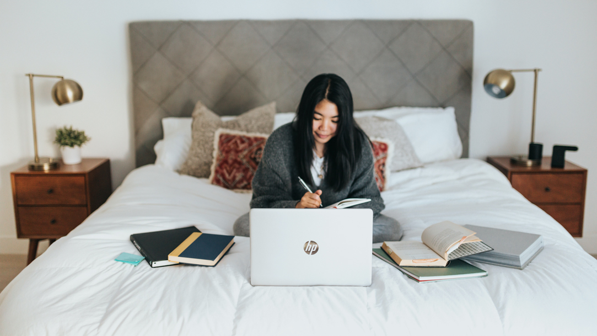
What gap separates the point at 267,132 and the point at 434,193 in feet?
3.23

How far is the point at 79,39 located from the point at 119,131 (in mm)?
615

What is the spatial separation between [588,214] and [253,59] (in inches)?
96.5

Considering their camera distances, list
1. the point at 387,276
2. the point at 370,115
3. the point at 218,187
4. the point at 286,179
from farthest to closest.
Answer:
the point at 370,115 → the point at 218,187 → the point at 286,179 → the point at 387,276

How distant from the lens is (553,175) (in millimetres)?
2367

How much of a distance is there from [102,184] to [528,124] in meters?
2.76

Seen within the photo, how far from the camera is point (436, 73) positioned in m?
2.71

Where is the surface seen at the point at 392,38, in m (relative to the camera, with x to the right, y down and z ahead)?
(0.60, -0.82, 2.68)

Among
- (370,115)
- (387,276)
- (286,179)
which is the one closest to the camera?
(387,276)

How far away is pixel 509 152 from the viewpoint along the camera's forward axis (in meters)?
2.82

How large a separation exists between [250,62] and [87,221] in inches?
57.9

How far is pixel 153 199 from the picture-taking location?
1.89m

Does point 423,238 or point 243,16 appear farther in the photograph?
point 243,16

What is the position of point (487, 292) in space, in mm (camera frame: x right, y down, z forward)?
(478, 315, 1066)

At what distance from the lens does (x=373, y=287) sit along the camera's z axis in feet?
3.64

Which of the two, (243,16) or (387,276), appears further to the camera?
(243,16)

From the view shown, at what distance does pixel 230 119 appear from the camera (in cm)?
258

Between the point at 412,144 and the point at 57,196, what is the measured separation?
81.3 inches

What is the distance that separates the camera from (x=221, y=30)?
265cm

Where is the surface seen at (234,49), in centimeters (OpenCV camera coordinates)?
(-41, -75, 267)

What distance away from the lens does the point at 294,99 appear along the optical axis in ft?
8.96

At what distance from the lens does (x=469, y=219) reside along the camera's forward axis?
164cm
